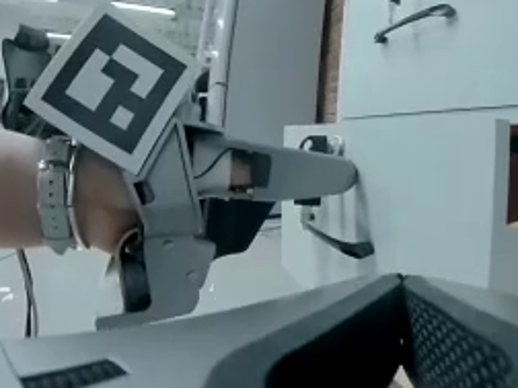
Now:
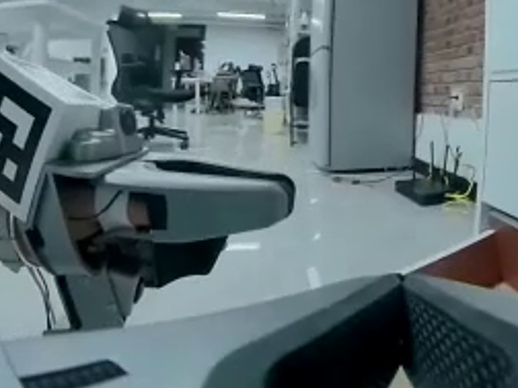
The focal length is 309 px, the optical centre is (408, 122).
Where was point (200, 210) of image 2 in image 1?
moved
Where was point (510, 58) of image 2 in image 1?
[359, 103]
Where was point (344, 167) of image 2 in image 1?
hidden
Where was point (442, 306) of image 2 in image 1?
on the gripper
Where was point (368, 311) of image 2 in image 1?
on the gripper
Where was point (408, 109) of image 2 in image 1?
hidden
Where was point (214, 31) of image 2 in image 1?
hidden
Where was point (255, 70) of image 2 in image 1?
hidden
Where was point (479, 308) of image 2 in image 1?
on the gripper
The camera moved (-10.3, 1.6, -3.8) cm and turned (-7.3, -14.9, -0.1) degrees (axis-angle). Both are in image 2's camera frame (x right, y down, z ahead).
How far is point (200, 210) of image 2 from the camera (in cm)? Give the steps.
Same point in image 1: it moved, so can't triangulate
Depth by eye ≈ 13.4 cm
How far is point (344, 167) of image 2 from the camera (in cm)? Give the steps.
Same point in image 1: hidden, so can't triangulate
Depth by eye ≈ 165.6 cm
